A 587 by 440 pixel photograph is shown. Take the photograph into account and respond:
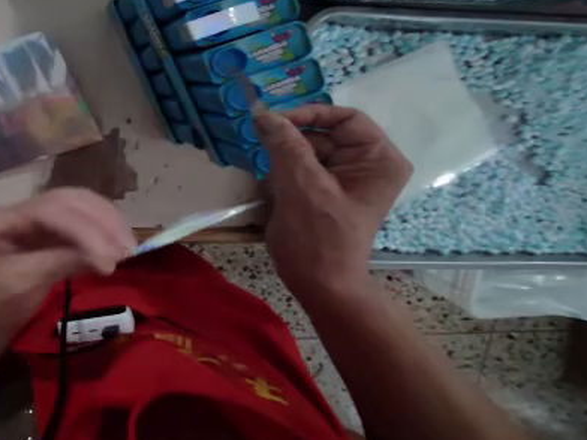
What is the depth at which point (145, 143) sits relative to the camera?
0.522m

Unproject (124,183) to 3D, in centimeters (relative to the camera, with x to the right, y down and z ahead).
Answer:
(-18.0, -5.1, 52.9)

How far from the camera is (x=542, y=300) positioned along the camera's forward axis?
1.176 meters

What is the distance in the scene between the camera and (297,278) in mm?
290

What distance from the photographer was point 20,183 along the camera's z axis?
471 mm

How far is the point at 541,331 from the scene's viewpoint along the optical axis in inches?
92.78

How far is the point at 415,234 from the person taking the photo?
0.736 meters

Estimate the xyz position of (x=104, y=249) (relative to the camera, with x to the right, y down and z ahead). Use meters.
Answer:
(-0.085, 0.021, 0.222)

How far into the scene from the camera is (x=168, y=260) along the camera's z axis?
65.7cm

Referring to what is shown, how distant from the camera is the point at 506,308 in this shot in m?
1.175

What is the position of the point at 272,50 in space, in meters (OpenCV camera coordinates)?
(-0.010, -0.161, 0.356)

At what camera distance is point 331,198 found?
275 mm

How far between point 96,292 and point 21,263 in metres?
0.333
